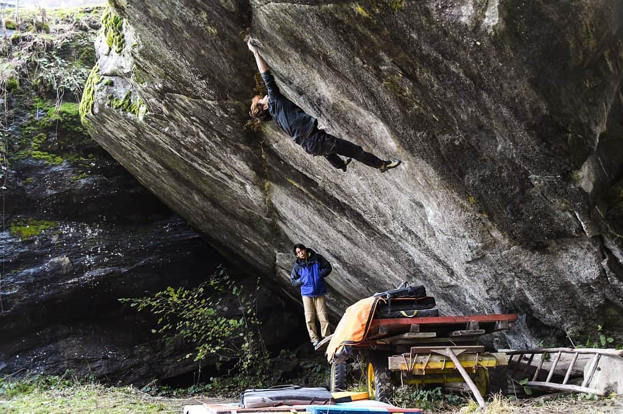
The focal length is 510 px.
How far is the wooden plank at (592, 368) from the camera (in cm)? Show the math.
Edges: (598, 355), (584, 387)
True span ~ 41.7 cm
Span in pixels = sqrt((598 - 584)**2 + (387 - 355)**2) = 35 px
Depth = focal length * true span / span in pixels = 510 * 41.7 / 35 = 607.6 cm
